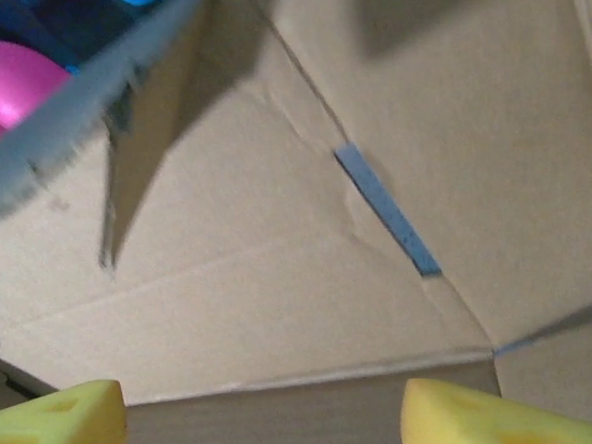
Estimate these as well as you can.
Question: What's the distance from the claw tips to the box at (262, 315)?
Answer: 10.0 cm

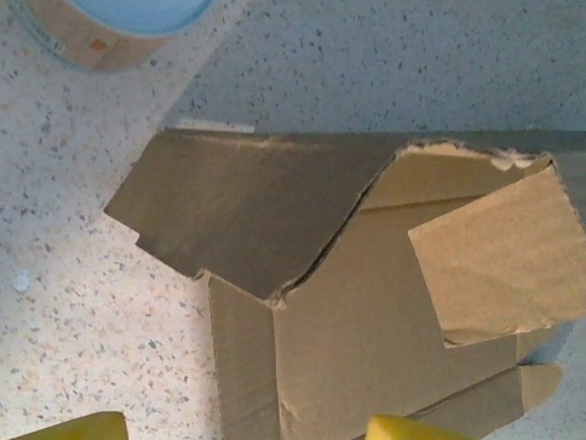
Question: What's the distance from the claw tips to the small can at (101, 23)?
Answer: 14.6 cm

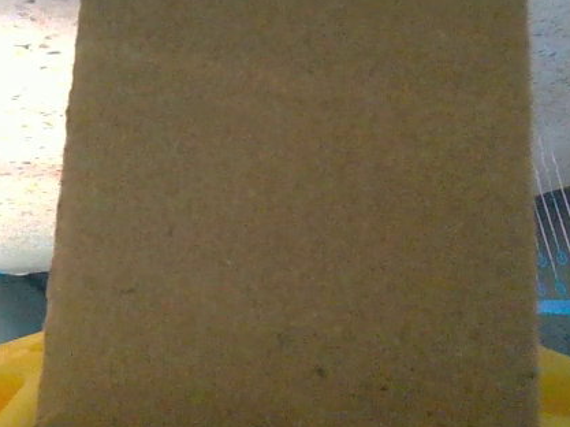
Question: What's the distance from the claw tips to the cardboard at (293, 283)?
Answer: 4.3 cm

